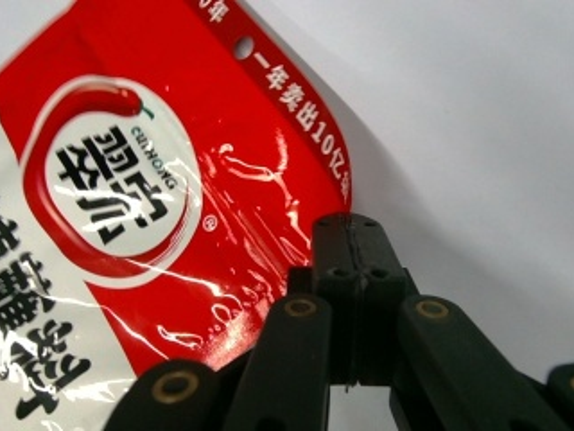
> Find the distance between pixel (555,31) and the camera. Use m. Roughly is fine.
0.11
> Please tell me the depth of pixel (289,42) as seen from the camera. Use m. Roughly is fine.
0.13
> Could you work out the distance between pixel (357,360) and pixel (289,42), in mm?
104
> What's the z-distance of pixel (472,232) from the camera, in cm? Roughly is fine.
11
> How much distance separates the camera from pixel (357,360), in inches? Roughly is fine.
3
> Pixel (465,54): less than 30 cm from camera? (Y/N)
Y
